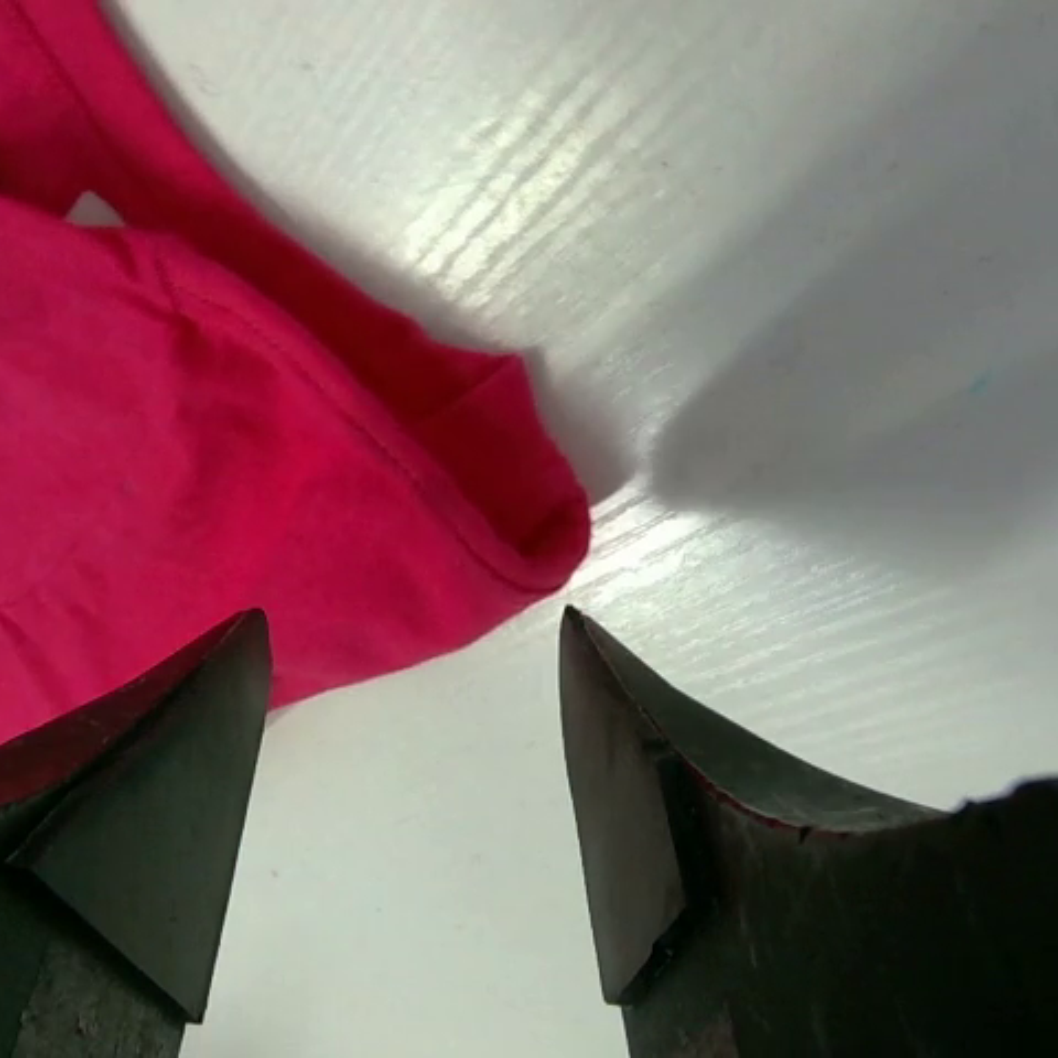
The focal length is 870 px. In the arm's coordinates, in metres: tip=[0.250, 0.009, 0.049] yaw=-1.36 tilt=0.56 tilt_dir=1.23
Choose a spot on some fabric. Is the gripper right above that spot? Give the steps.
Fabric: pixel (29, 441)
Going straight down, the gripper lands at: (481, 550)
Error right in the picture ≈ -0.126 m
Error up in the picture ≈ -0.006 m (as if seen from straight overhead; perspective puts the point's pixel above the landing spot)
Picture right, in the arm's axes = (cos(yaw), sin(yaw)) = (cos(-1.36), sin(-1.36)) = (0.209, -0.978)
Picture up, in the arm's axes = (-sin(yaw), cos(yaw)) = (0.978, 0.209)
Move = error right * picture right + error up * picture up = -0.126 * (0.209, -0.978) + (-0.006) * (0.978, 0.209) = (-0.032, 0.122) m
New position = tip + move = (0.250, 0.009) + (-0.032, 0.122) = (0.218, 0.131) m
Length of the move = sqrt((-0.032)^2 + 0.122^2) = 0.126 m
Lined up (within 0.02 m)? 0.126 >= 0.02, so no
